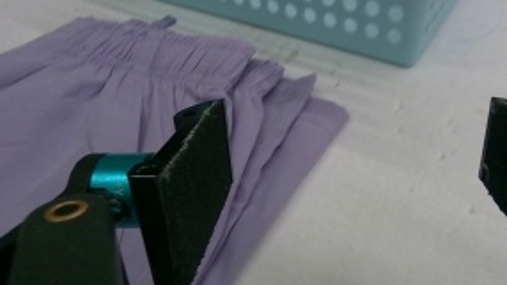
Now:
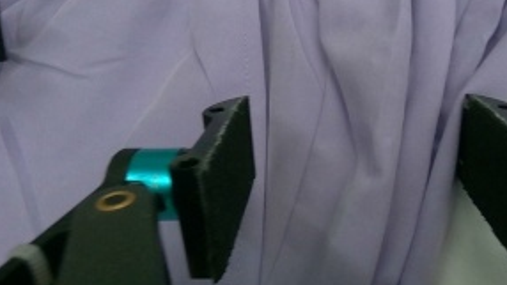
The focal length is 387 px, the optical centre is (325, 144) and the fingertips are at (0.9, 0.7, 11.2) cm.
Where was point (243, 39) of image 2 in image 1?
[126, 138]
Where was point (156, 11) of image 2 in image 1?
[63, 113]
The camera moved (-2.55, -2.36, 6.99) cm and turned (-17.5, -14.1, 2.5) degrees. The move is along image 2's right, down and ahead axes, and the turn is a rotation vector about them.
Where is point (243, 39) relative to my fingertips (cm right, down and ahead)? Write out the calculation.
Match in image 1: (126, 138)
Lens distortion: small, but the parallax is too slight for a reliable depth
Depth by eye ≈ 11.7 cm
Right of the camera = (x − centre x) × depth ÷ focal length = (243 − 325) × 11.7 ÷ 387 = -2.5 cm
Down from the camera = (y − centre y) × depth ÷ focal length = (39 − 144) × 11.7 ÷ 387 = -3.2 cm
From the fingertips = (right, down, depth) − fingertips = (-2.5, -3.2, 11.7) − (0.9, 0.7, 11.2) = (-3.4, -3.9, 0.5) cm
Between the fingers? no
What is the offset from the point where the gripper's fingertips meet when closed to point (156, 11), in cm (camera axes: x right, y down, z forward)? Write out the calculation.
Match in image 1: (63, 113)
Lens distortion: small, but the parallax is too slight for a reliable depth
Depth by eye ≈ 14.0 cm
Right of the camera = (x − centre x) × depth ÷ focal length = (156 − 325) × 14.0 ÷ 387 = -6.1 cm
Down from the camera = (y − centre y) × depth ÷ focal length = (11 − 144) × 14.0 ÷ 387 = -4.8 cm
From the fingertips = (right, down, depth) − fingertips = (-6.1, -4.8, 14.0) − (0.9, 0.7, 11.2) = (-7.0, -5.5, 2.8) cm
Between the fingers? no
